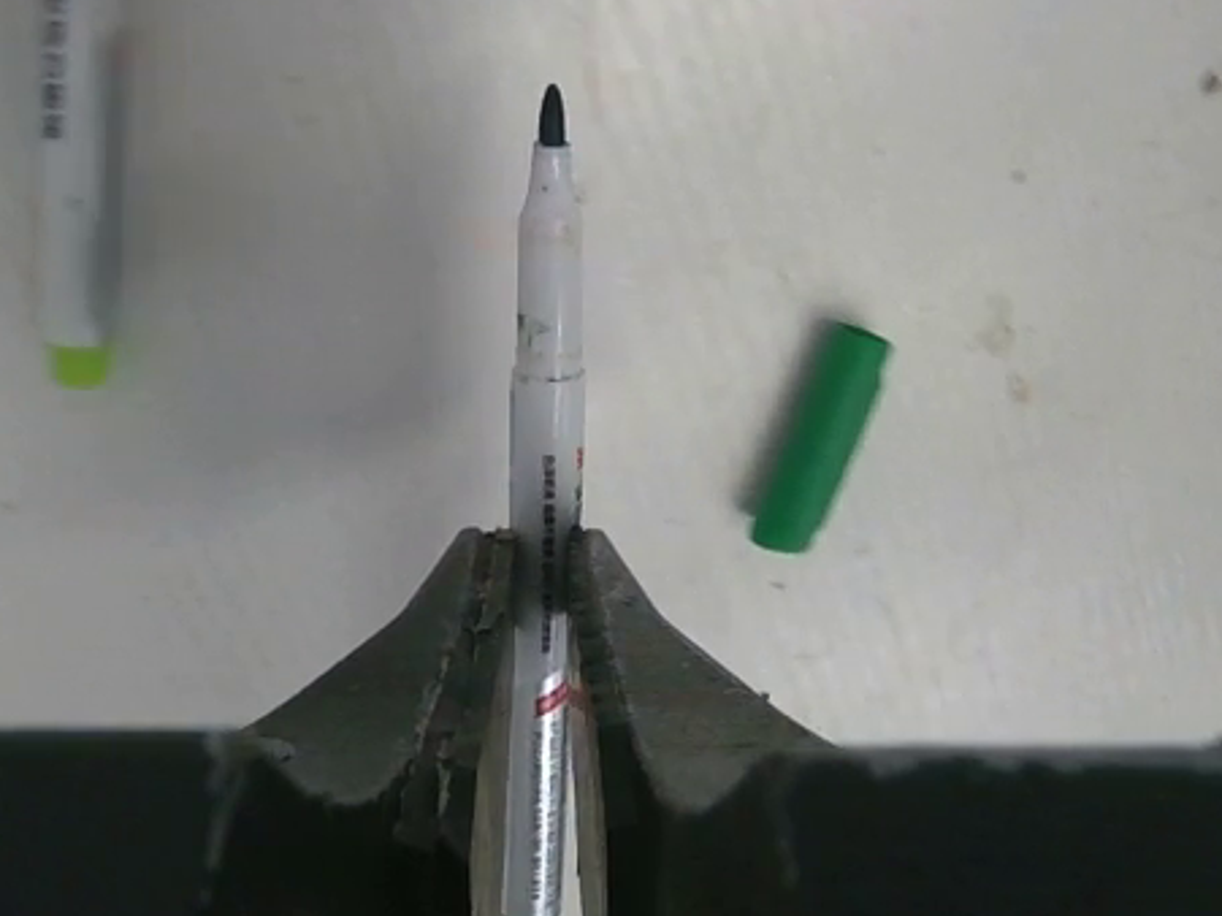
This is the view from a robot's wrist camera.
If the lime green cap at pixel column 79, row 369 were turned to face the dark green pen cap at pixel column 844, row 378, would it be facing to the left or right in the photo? right
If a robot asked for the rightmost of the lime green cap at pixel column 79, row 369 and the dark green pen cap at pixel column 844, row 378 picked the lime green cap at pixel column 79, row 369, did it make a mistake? yes
